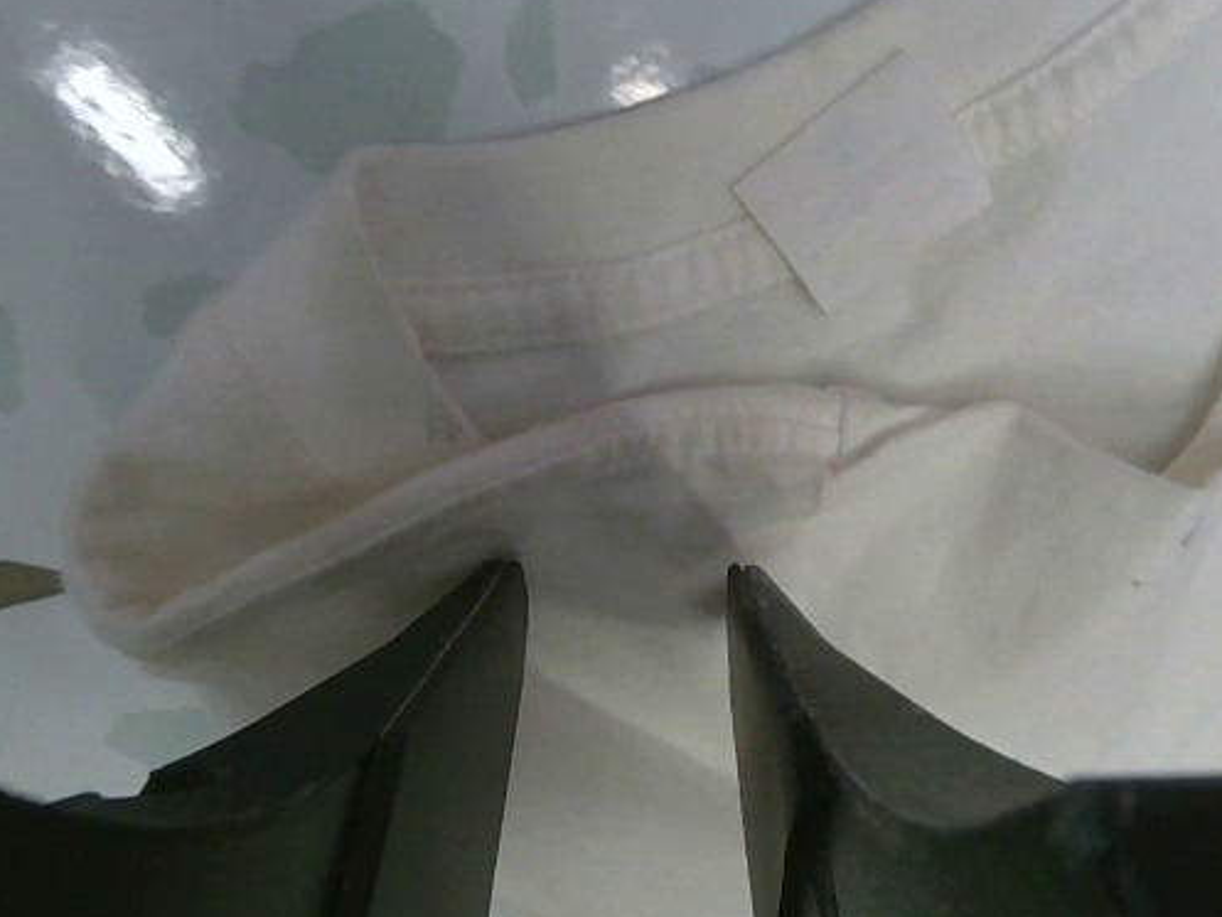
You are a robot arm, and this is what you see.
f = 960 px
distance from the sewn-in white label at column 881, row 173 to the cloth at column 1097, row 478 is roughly 7 centimeters
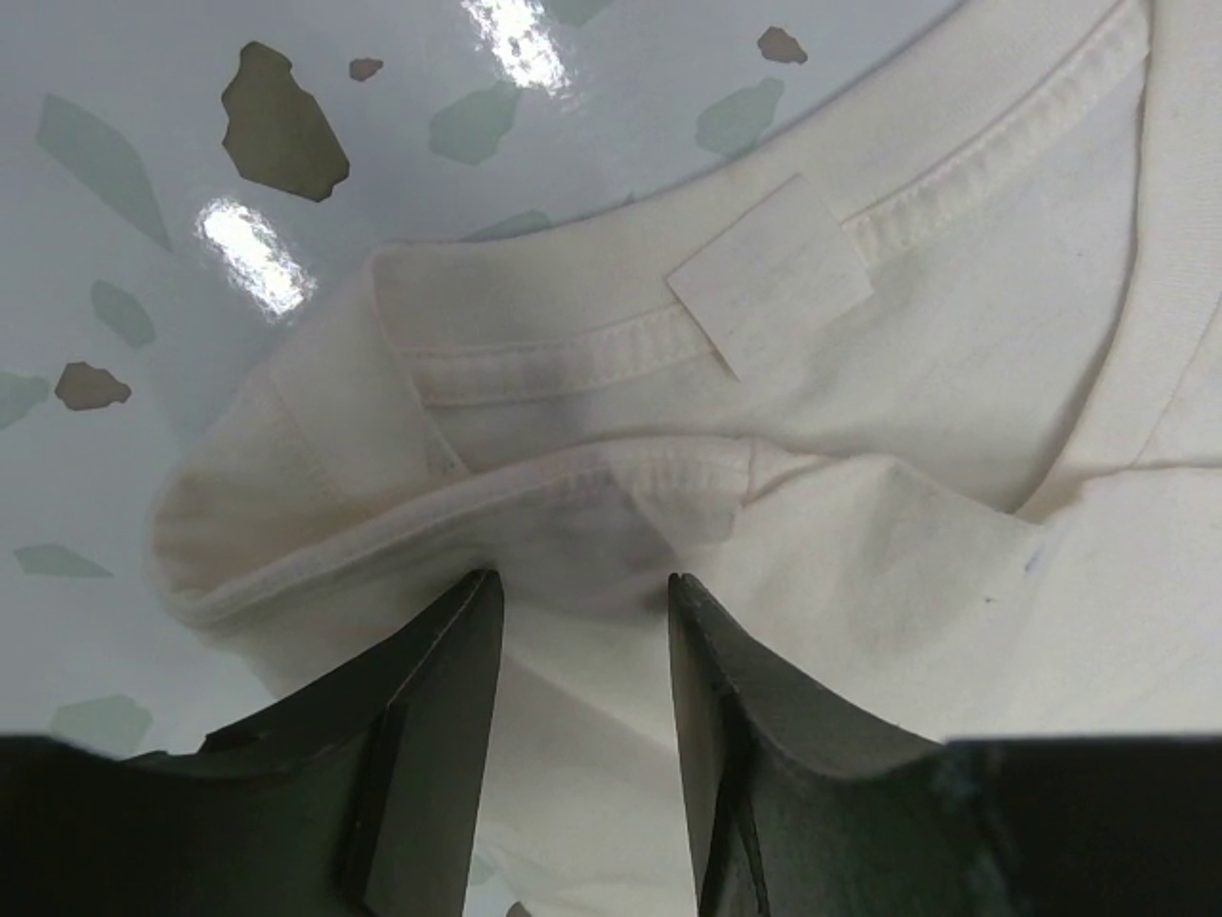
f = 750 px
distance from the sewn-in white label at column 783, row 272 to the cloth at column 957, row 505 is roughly 7 centimeters
